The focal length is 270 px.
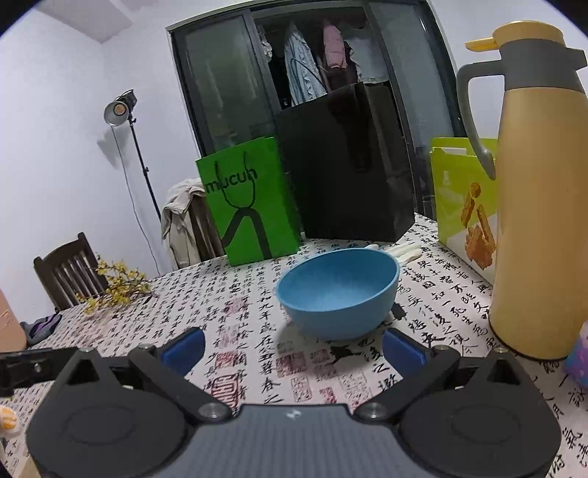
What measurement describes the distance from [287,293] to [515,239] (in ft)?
0.902

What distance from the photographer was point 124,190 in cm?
173.0

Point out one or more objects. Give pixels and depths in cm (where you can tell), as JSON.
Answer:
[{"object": "tall yellow thermos jug", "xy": [537, 206]}, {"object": "lime snack box", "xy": [463, 199], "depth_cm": 35.4}, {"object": "black bag", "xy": [349, 166], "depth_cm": 53.7}, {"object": "green paper bag", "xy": [250, 206], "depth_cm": 60.4}]

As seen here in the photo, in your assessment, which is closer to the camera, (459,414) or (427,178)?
(459,414)

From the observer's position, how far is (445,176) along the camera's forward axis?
1.301ft

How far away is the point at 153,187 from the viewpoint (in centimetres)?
170.6

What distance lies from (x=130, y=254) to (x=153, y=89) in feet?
4.160

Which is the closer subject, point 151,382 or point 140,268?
point 151,382

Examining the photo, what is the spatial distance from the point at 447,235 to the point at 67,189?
1.709 metres

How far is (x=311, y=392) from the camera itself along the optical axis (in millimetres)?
263

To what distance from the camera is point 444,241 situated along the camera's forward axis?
46.8cm

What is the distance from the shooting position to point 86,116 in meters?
1.250

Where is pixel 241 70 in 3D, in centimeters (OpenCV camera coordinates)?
(-43.0, -156.5, 175.5)

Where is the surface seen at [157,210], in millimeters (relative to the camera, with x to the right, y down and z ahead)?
(-989, -396, 1761)

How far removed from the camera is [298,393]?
266 mm

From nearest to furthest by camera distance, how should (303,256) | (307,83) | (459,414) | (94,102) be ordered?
(459,414) → (303,256) → (94,102) → (307,83)

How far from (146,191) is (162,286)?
1359 mm

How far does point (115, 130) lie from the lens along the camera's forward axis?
1.482 m
